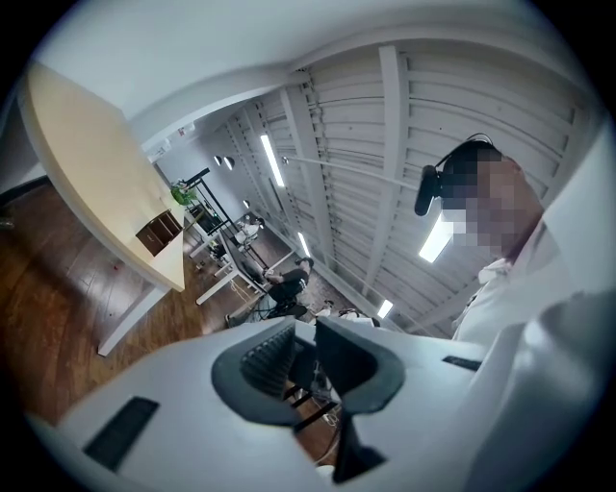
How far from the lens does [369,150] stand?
1652mm

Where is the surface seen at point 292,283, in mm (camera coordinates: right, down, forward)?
(-183, 450, 1718)

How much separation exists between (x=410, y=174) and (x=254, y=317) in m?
2.62

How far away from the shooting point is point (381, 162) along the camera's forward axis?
1.63 meters

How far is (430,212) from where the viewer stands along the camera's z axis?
1.50 meters

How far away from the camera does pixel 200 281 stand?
1.95 metres

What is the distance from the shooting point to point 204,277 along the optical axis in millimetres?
2126

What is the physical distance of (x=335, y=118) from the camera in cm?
164.9

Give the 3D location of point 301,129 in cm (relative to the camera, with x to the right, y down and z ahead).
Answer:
(-8.7, -189.8, 195.0)

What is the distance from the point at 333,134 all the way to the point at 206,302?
3090mm

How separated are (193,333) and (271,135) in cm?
378.5

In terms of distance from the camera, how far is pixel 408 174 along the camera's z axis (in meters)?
1.47

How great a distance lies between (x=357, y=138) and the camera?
165.1cm

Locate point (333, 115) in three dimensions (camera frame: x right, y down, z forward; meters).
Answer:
(0.376, -1.881, 1.633)

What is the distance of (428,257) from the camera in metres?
1.31
